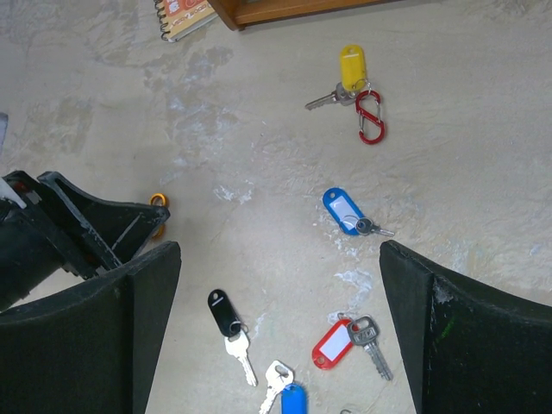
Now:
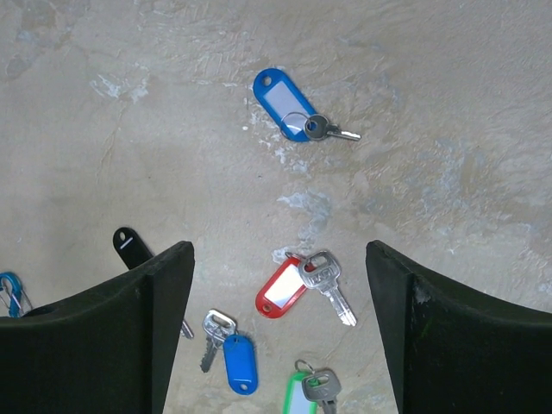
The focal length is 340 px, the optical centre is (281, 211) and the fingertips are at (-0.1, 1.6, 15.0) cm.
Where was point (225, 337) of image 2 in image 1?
[283, 386]
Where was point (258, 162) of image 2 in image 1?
[322, 248]
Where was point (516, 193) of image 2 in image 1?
[508, 278]
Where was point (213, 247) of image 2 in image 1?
[283, 309]
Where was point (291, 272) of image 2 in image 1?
[341, 332]
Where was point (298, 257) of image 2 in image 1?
[347, 318]
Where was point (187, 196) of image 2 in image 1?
[268, 269]
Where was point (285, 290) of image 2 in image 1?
[336, 346]
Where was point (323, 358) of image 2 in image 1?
[364, 411]
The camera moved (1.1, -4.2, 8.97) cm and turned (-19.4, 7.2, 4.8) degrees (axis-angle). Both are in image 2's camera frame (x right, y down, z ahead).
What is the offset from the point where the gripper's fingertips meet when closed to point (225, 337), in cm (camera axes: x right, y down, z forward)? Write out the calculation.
Same point in image 1: (283, 386)
Lens distortion: small
Without the rotation = (283, 386) rotated by (19.4, -7.2, -4.8) degrees = (250, 259)
Parallax in y = 259 − 337 = -78 px
Pixels from centre = 259 − 211 = 48 px
Depth = (focal length × move down − pixels from centre × move ahead) ÷ parallax = (340 × (-4.2) − 48 × 8.97) ÷ (-78) = (-1428 − 430.56) ÷ (-78) = -1858.56 ÷ (-78) = 23.8 cm
Right of the camera = (x − centre x) × depth ÷ focal length = (225 − 281) × 23.8 ÷ 340 = -3.9 cm
Down from the camera = (y − centre y) × depth ÷ focal length = (337 − 211) × 23.8 ÷ 340 = 8.8 cm
From the fingertips = (right, down, depth) − fingertips = (-3.9, 8.8, 23.8) − (-0.1, 1.6, 15.0) = (-3.8, 7.2, 8.8) cm
Would closing now pinch that exact spot? no
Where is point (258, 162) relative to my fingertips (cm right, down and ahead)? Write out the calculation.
Same point in image 1: (322, 248)
Lens distortion: small
Without the rotation = (322, 248) rotated by (19.4, -7.2, -4.8) degrees = (277, 130)
Parallax in y = 130 − 162 = -32 px
Pixels from centre = 130 − 211 = -81 px
Depth = (focal length × move down − pixels from centre × move ahead) ÷ parallax = (340 × (-4.2) − (-81) × 8.97) ÷ (-32) = (-1428 − (-726.57)) ÷ (-32) = -701.43 ÷ (-32) = 21.9 cm
Right of the camera = (x − centre x) × depth ÷ focal length = (258 − 281) × 21.9 ÷ 340 = -1.5 cm
Down from the camera = (y − centre y) × depth ÷ focal length = (162 − 211) × 21.9 ÷ 340 = -3.2 cm
From the fingertips = (right, down, depth) − fingertips = (-1.5, -3.2, 21.9) − (-0.1, 1.6, 15.0) = (-1.4, -4.8, 6.9) cm
Would closing now pinch that exact spot? no
